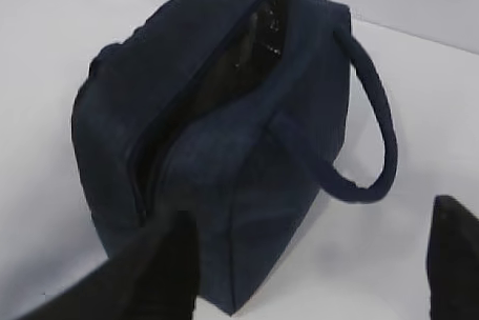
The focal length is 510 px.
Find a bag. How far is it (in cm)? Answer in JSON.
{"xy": [212, 116], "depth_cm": 31.7}
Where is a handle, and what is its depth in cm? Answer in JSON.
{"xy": [340, 187], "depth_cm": 32.4}
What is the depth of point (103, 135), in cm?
30.5
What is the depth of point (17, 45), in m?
0.633
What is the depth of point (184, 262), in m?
0.107
